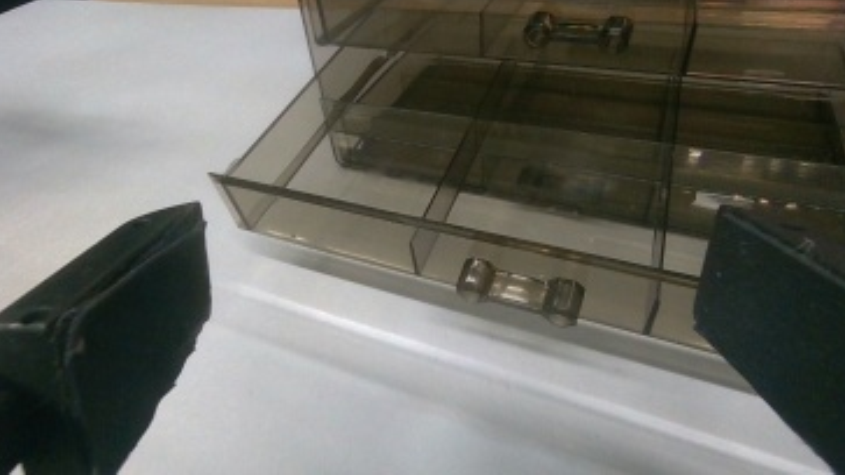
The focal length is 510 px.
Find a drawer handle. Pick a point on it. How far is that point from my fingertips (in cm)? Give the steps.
Where the fingertips would meet: pixel (439, 224), depth ≈ 11.2 cm
Drawer handle: pixel (550, 296), depth ≈ 14.0 cm
Ahead = object depth - fingertip depth = 14.0 - 11.2 = 2.8 cm
Right of the fingertips ≈ 3.3 cm
Down from the fingertips ≈ 2.2 cm
Distance = √(ahead² + right² + down²) = √(2.8² + 3.3² + 2.2²) = 4.9 cm
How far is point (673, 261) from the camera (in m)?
0.200
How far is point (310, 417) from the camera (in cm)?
17.0
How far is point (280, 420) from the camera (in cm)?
17.0
